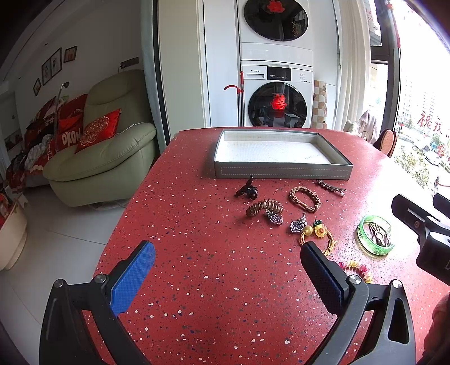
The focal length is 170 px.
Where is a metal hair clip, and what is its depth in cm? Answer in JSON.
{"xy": [247, 189], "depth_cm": 27.3}
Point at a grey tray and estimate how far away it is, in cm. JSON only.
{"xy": [263, 154], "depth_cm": 40.7}
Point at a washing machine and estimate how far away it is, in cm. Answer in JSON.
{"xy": [278, 91], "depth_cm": 115.3}
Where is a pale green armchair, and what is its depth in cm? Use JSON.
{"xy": [108, 170], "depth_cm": 87.4}
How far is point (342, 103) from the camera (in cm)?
102.2
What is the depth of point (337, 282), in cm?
6.3
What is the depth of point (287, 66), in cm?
101.2
